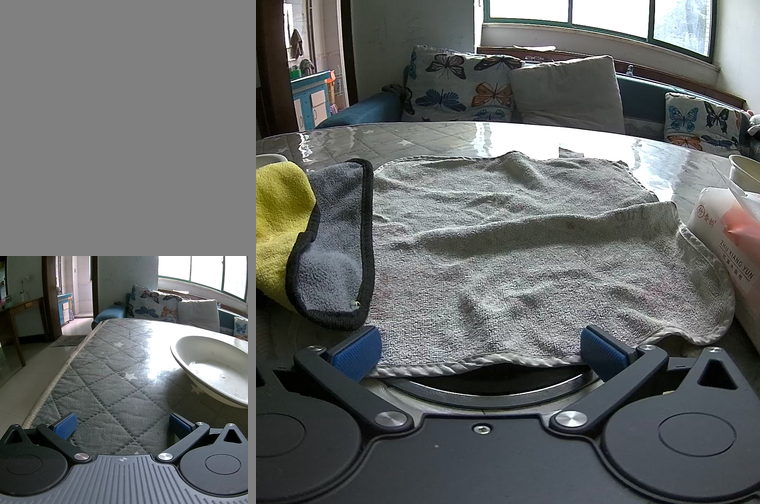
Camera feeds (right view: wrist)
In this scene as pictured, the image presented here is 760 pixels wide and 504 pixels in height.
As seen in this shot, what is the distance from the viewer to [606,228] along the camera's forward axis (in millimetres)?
212

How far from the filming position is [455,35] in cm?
141.9

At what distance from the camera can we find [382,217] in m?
0.221

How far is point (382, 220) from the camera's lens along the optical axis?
0.219 meters

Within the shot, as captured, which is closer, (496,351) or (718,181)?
(496,351)

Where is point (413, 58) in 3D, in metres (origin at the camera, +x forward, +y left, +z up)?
(1.308, 0.478, 1.021)

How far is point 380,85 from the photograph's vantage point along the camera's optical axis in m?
1.569

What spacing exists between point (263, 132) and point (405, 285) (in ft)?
8.413

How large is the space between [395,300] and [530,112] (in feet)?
4.667

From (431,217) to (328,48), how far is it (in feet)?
14.380

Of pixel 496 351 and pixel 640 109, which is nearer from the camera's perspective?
pixel 496 351

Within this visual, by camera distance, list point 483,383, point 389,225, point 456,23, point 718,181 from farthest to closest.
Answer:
point 456,23
point 718,181
point 389,225
point 483,383

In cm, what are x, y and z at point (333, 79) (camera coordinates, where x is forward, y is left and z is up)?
(265.1, 195.5, 199.0)

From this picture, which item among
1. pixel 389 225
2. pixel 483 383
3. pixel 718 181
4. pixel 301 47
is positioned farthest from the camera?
pixel 301 47

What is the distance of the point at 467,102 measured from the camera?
1.362 metres

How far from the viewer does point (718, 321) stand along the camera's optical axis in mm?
154

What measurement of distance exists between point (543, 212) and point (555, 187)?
0.142ft

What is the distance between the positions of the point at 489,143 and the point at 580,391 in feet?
1.069

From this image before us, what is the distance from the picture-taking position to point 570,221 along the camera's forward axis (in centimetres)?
21.1

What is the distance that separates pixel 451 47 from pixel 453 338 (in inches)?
71.62

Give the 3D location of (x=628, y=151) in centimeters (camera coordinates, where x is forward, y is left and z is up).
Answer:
(39.7, -17.5, 14.4)

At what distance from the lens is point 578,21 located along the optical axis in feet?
6.108

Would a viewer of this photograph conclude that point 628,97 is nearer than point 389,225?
No
